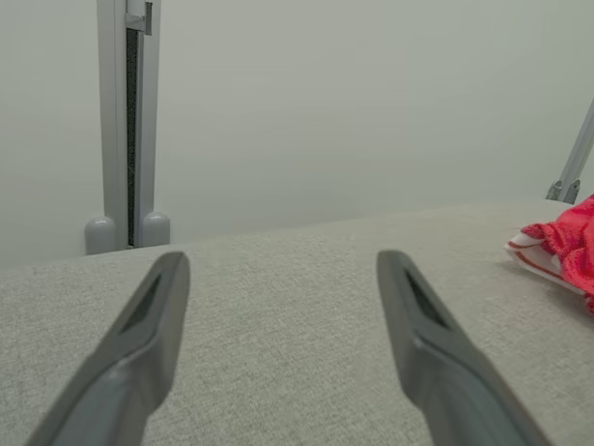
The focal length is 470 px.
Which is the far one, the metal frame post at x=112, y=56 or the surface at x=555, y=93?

The surface at x=555, y=93.

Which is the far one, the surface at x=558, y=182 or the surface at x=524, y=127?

The surface at x=558, y=182.

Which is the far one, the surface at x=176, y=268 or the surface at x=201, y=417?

The surface at x=201, y=417.

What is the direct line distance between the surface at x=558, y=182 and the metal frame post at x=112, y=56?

Approx. 101.4 cm.

